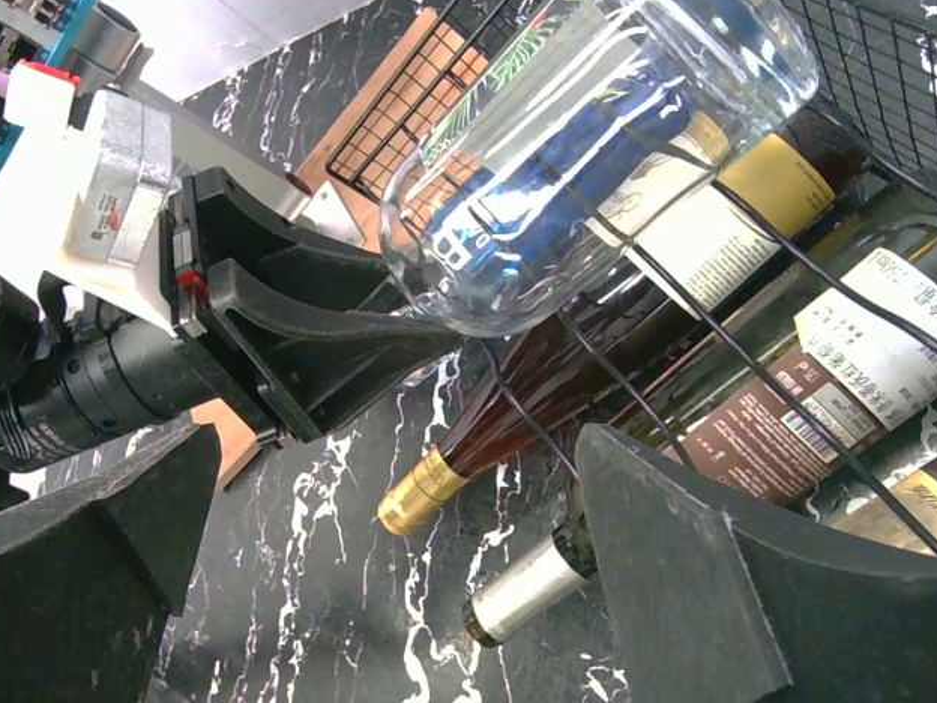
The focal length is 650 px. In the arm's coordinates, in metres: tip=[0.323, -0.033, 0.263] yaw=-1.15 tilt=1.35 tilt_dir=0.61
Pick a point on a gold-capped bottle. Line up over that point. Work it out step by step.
Gold-capped bottle: at (421, 500)
Going straight down, the gripper lands at: (722, 534)
Gap right in the picture ≈ -0.158 m
Gap up in the picture ≈ 0.031 m
Picture right, in the arm's axes = (cos(yaw), sin(yaw)) = (cos(-1.15), sin(-1.15)) = (0.408, -0.913)
Picture up, in the arm's axes = (-sin(yaw), cos(yaw)) = (0.913, 0.408)
Move = gap right * picture right + gap up * picture up = -0.158 * (0.408, -0.913) + 0.031 * (0.913, 0.408) = (-0.036, 0.157) m
Goal = tip + move = (0.323, -0.033) + (-0.036, 0.157) = (0.287, 0.124) m
Distance to move = sqrt((-0.036)^2 + 0.157^2) = 0.161 m
Already lined up (within 0.02 m)? 0.161 >= 0.02, so no
